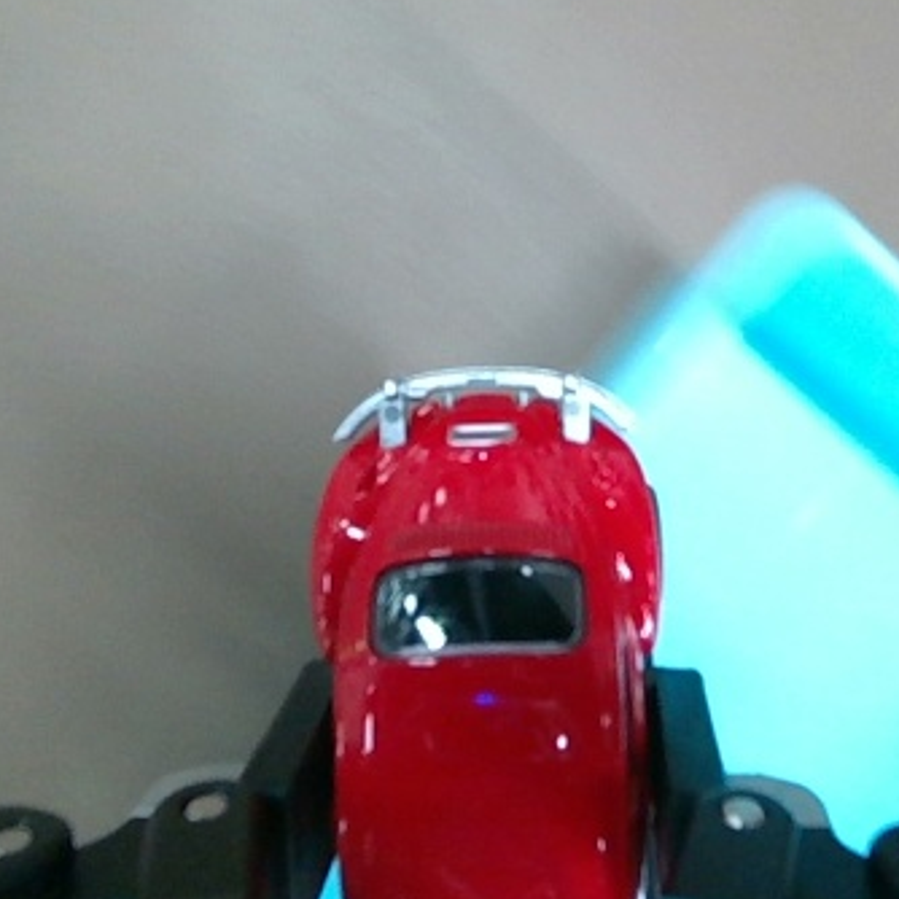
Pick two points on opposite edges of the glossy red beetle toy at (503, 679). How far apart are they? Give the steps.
Actual size ~ 3.9 cm
Edges: (332, 679), (647, 679)
Size in the image = 647 - 332 = 315 px
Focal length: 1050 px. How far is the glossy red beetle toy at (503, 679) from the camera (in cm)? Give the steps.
Distance from the camera = focal length * actual size / size in the image = 1050 * 3.9 / 315 = 13.0 cm
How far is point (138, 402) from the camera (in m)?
0.289
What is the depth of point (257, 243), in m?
0.293
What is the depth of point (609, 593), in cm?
13.3
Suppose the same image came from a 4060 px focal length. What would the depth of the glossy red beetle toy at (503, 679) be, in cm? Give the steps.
Distance from the camera = focal length * actual size / size in the image = 4060 * 3.9 / 315 = 50.3 cm
